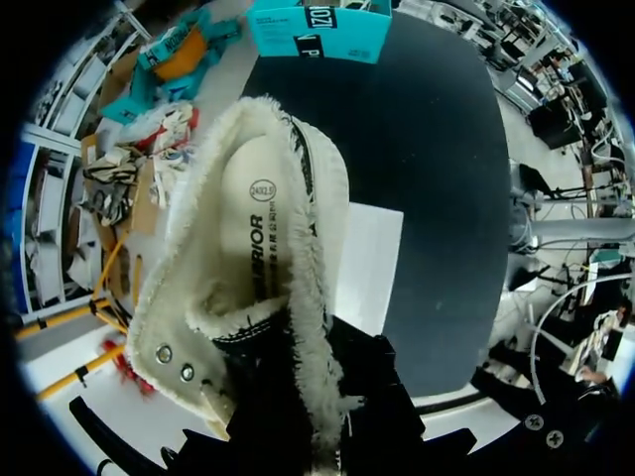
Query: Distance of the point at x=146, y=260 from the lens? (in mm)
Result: Its depth is about 1129 millimetres.
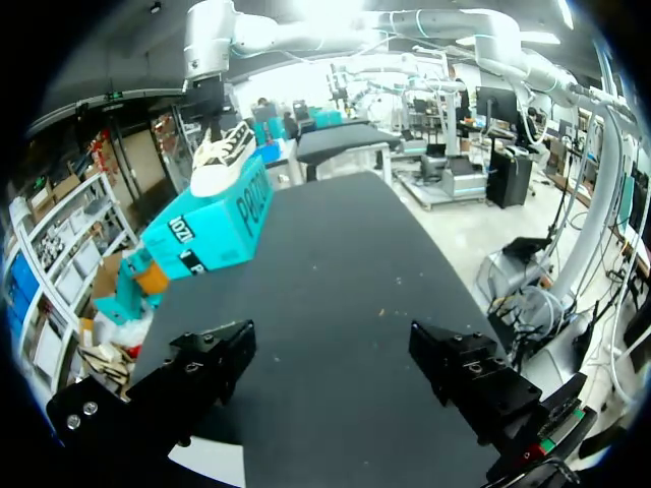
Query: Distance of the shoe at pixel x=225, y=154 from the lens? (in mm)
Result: Its depth is about 371 millimetres.
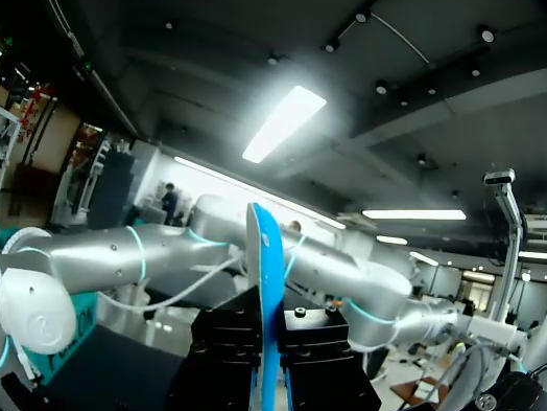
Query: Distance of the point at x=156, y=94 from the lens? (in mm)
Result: Its depth is about 3358 millimetres.
